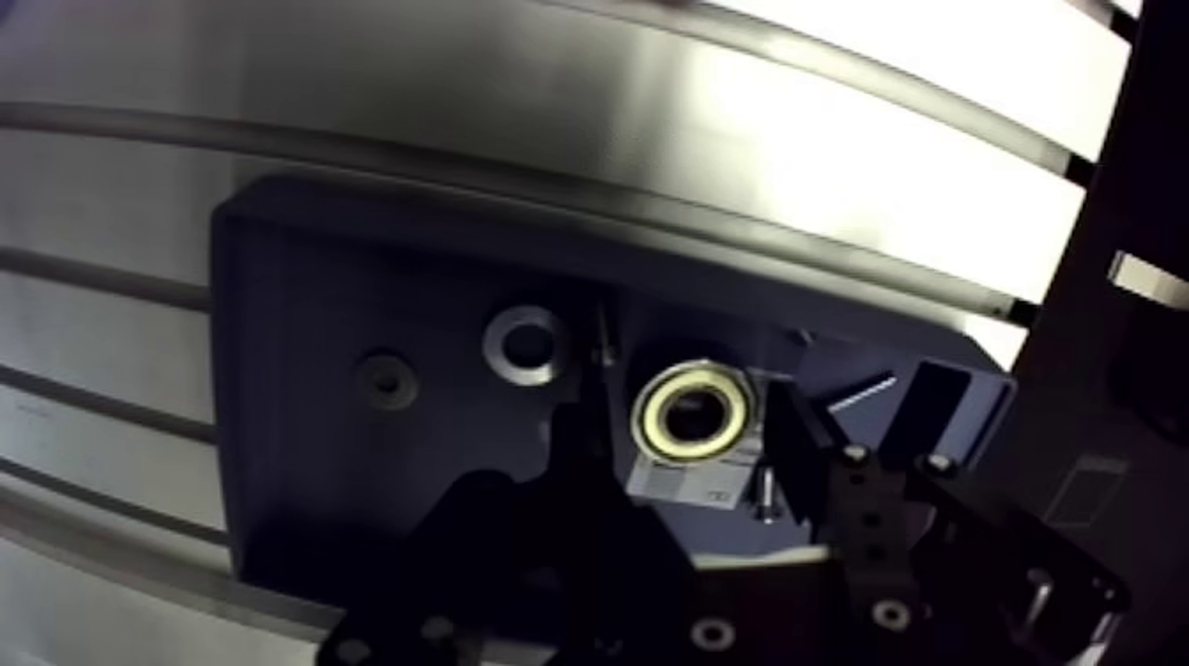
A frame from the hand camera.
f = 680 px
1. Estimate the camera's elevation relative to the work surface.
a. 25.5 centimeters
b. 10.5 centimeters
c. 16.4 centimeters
c. 16.4 centimeters
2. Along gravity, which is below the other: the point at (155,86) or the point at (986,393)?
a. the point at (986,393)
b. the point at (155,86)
b. the point at (155,86)
